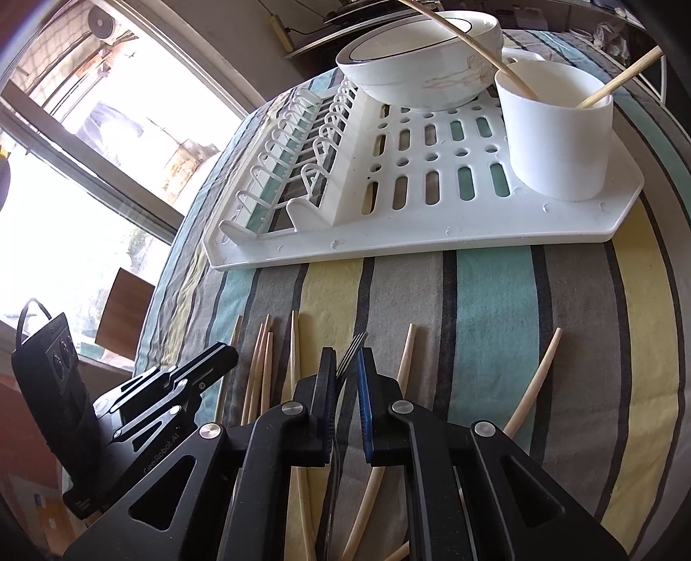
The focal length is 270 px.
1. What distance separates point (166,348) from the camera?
In camera coordinates, point (166,348) has a depth of 262 mm.
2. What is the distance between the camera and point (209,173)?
The distance from the camera to point (209,173) is 430 mm.
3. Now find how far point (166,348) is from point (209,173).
Between point (209,173) and point (166,348), the distance is 342 mm.
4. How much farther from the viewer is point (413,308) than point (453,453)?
The front-to-back separation from point (453,453) back to point (413,308) is 79 mm.
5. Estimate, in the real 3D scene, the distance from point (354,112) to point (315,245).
Taking depth into account, point (354,112) and point (315,245) are 161 mm apart.
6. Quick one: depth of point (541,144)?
The distance between the lens and point (541,144) is 86 mm.
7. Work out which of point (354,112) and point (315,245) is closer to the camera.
Out of point (354,112) and point (315,245), closest to the camera is point (315,245).
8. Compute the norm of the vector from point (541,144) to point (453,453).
From point (541,144) to point (453,453) it is 134 mm.
